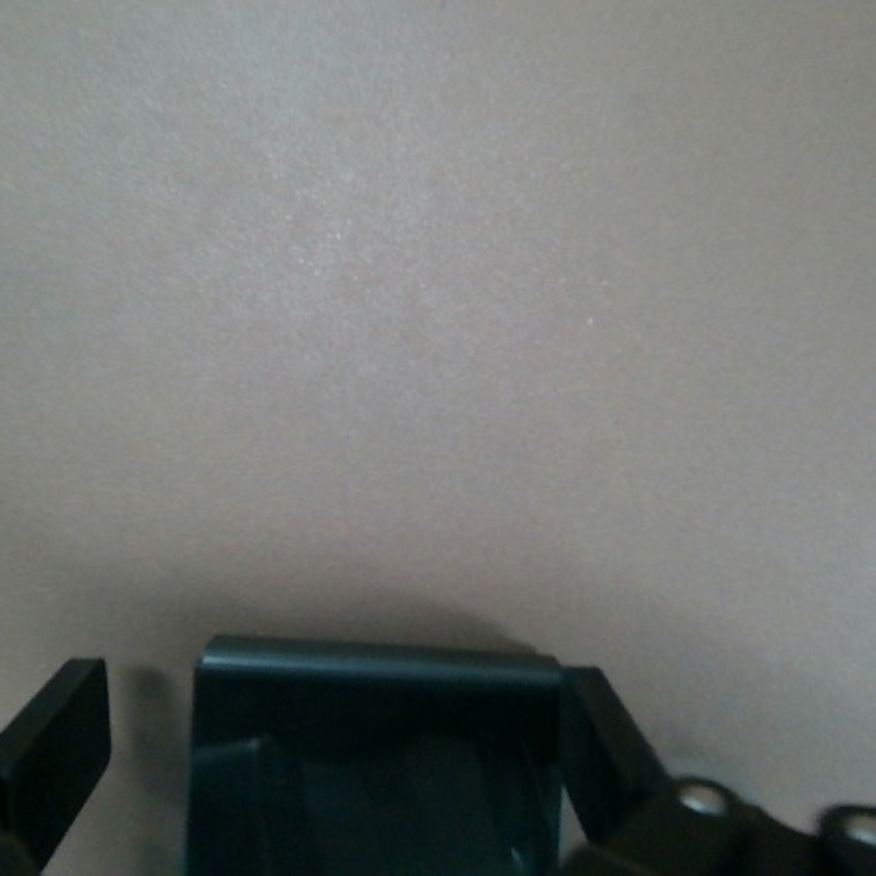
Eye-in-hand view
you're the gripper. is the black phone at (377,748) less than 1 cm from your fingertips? no
